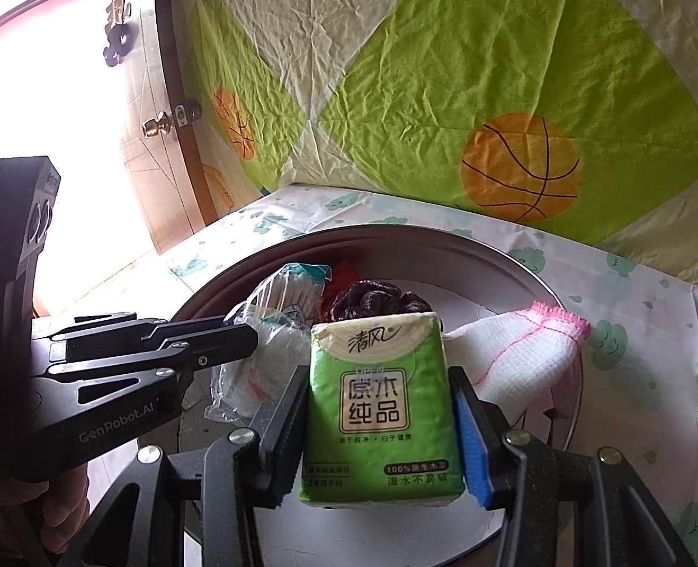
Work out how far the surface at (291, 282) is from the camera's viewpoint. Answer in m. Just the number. 0.217
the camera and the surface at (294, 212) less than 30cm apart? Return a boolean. False
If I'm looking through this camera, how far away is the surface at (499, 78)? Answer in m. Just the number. 0.265
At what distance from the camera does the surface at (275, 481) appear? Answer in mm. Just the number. 68
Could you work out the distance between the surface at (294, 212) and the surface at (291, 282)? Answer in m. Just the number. 0.329
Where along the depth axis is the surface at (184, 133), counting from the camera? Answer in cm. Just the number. 67.6
